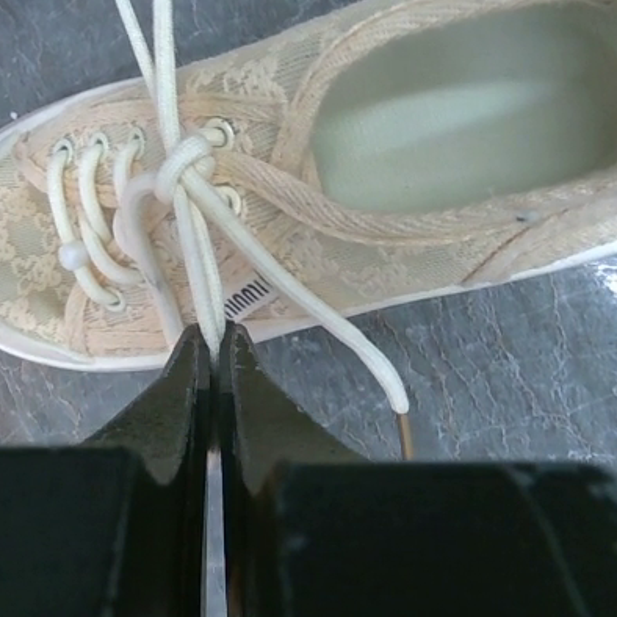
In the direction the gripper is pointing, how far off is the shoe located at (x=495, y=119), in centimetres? About 3.3 cm.
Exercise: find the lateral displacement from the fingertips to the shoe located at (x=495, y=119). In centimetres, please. 6.3 cm to the right.
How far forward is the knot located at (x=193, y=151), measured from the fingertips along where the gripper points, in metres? About 0.022 m.
